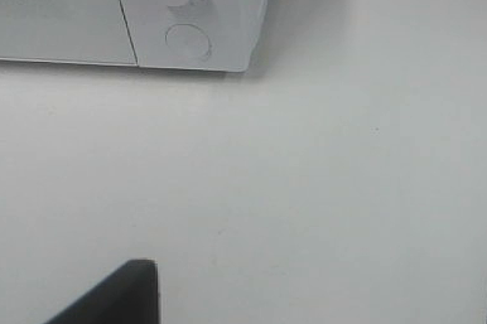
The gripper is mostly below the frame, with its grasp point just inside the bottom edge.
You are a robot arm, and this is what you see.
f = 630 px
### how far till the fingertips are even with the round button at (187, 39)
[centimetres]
About 40.2 cm.

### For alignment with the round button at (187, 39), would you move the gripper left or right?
Should be left.

